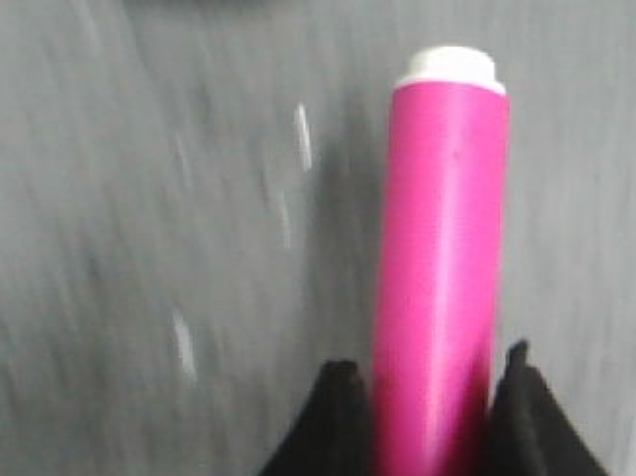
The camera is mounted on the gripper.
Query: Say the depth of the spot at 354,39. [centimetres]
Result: 20 centimetres
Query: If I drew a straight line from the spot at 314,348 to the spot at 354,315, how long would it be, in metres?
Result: 0.01 metres
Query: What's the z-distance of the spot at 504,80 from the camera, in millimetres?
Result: 191 millimetres
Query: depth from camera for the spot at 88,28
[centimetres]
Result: 20 centimetres
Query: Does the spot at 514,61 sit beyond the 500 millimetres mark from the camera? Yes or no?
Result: no
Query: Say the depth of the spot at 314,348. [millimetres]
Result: 185 millimetres
